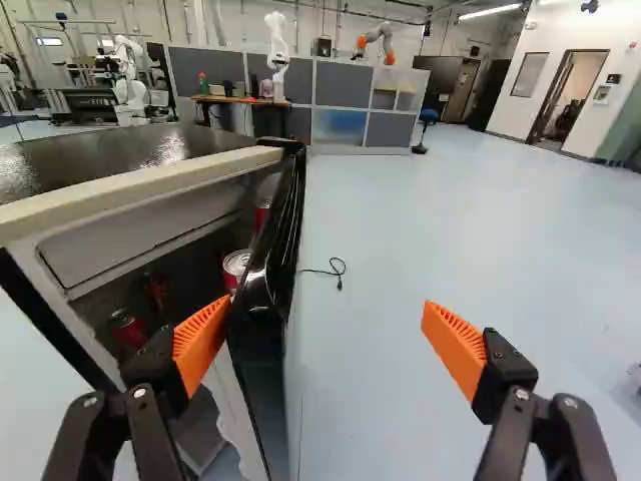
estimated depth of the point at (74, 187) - 0.9ft.
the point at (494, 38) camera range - 22.4ft.
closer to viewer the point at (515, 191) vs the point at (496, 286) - The point at (496, 286).
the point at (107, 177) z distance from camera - 1.0ft.
